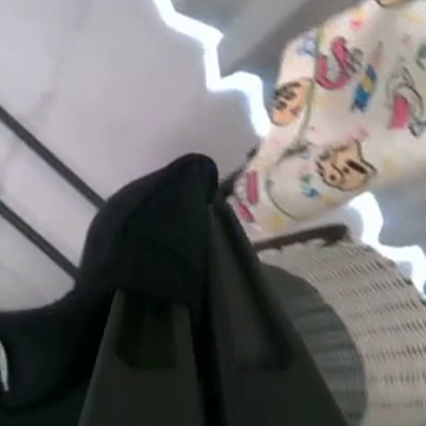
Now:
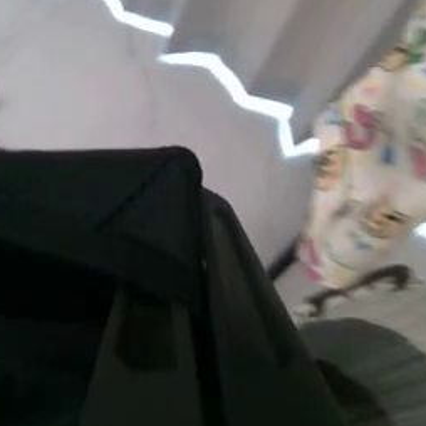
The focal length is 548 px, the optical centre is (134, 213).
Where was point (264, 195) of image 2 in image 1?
[188, 116]
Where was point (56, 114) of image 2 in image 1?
out of view
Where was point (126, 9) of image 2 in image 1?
out of view
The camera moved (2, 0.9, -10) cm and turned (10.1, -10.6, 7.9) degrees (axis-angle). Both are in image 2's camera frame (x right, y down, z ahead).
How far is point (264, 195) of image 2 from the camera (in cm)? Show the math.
Same point in image 1: (188, 116)
Lens distortion: small
Corrected for the turn = (188, 116) rotated by (-10.1, 10.6, -7.9) degrees = (284, 198)
Disparity in x = 284 - 264 = 20 px
Pixels from centre = 284 - 134 = 150 px
Depth = (focal length × move right - pixels from centre × move ahead) / disparity = (548 × 2 - 150 × (-10)) / 20 = (1096 - (-1500)) / 20 = 2596 / 20 = 129.8 cm
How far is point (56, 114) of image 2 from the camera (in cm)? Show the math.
Same point in image 1: out of view, so can't triangulate
Depth by eye ≈ 127.4 cm
